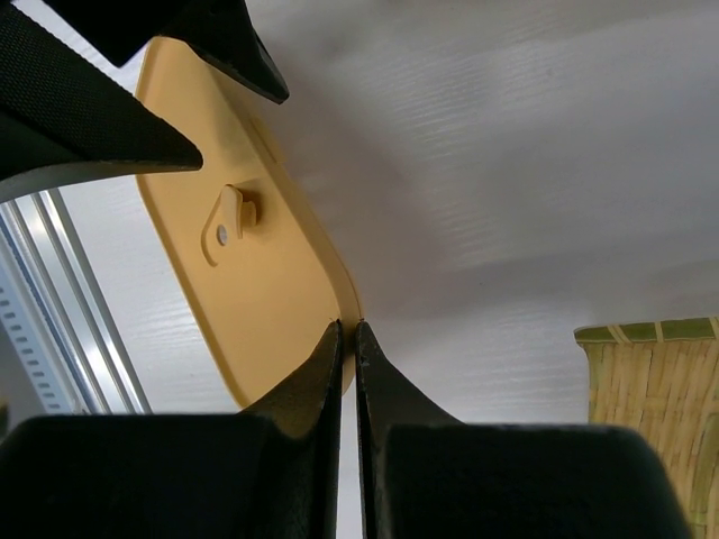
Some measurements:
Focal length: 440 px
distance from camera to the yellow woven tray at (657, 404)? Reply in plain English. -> The depth of the yellow woven tray at (657, 404) is 16.3 cm.
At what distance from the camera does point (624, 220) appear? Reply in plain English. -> Point (624, 220) appears at a camera distance of 16.9 cm.
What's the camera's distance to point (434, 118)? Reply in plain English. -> In this image, the depth of point (434, 118) is roughly 18.4 cm.
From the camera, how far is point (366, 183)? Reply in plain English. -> Relative to the camera, point (366, 183) sits at a depth of 20.5 cm.
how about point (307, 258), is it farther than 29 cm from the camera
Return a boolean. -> False
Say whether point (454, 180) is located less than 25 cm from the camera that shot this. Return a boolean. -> True
